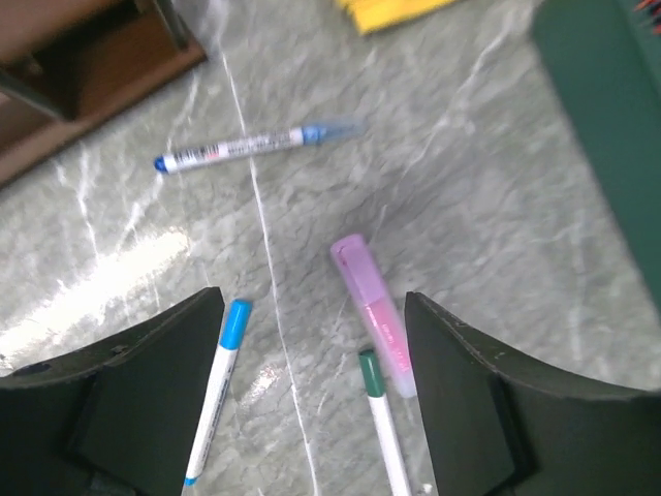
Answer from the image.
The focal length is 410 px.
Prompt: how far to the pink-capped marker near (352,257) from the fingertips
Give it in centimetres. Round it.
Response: ~13 cm

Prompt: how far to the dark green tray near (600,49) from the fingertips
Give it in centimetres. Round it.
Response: ~24 cm

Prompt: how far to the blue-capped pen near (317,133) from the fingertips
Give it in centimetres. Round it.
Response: ~14 cm

